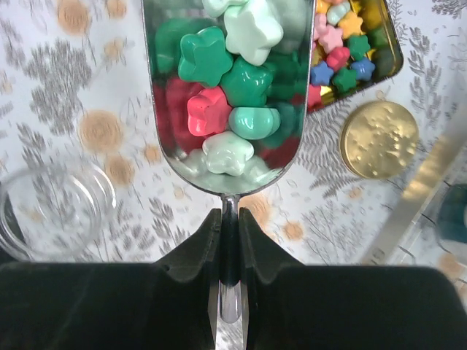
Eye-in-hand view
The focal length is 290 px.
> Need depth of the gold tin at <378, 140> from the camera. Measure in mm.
299 mm
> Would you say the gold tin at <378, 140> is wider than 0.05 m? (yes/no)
Yes
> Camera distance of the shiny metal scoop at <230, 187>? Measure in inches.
4.8 in
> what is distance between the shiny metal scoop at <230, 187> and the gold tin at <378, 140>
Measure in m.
0.238 m
